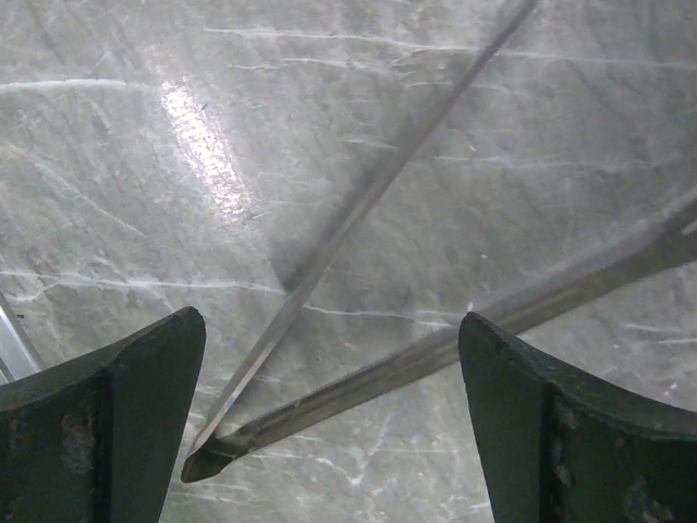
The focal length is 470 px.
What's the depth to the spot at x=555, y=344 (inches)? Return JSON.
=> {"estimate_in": 7.8}
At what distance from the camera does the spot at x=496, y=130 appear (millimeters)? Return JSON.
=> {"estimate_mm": 172}
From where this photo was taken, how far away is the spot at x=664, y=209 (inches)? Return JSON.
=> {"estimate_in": 7.0}
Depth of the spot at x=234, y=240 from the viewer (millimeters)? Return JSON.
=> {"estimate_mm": 191}
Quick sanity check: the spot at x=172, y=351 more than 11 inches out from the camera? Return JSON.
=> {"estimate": false}
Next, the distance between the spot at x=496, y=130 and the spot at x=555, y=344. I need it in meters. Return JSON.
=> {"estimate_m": 0.094}
